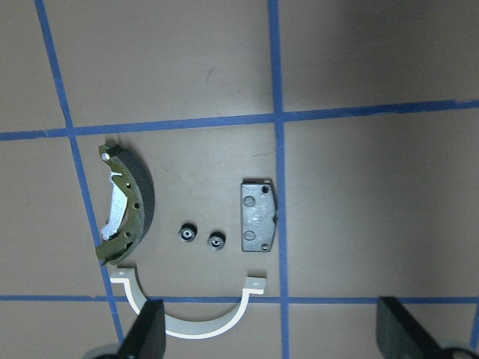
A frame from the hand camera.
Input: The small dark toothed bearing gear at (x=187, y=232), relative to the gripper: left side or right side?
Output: It's left for the small dark toothed bearing gear at (x=187, y=232).
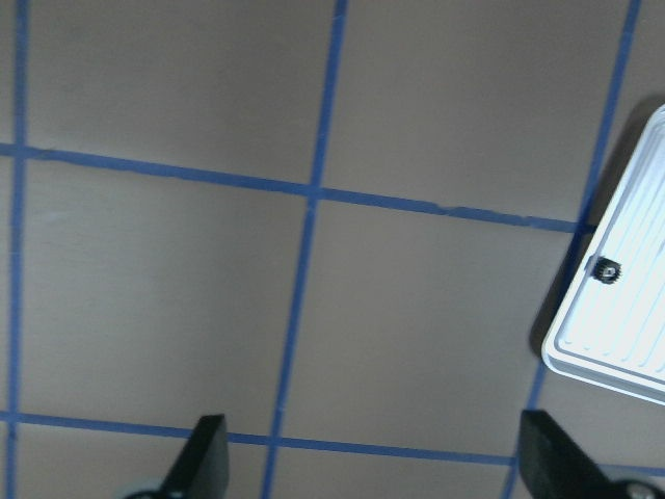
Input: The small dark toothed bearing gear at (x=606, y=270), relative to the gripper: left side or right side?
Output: It's right for the small dark toothed bearing gear at (x=606, y=270).
